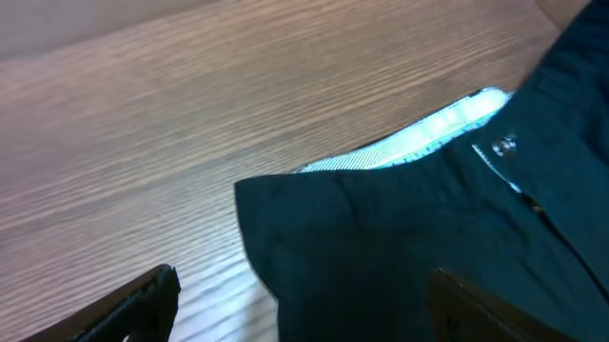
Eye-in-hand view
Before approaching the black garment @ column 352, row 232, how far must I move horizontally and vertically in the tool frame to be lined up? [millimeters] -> Aligning the claw with the black garment @ column 352, row 232 in the gripper's own frame takes 34 mm right and 55 mm down.
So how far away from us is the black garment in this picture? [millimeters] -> The black garment has a depth from the camera of 210 mm.
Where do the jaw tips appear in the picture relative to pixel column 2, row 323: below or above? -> In the picture, the jaw tips are above pixel column 2, row 323.
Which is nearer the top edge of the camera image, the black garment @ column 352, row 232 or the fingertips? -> The black garment @ column 352, row 232 is closer to the top edge than the fingertips.
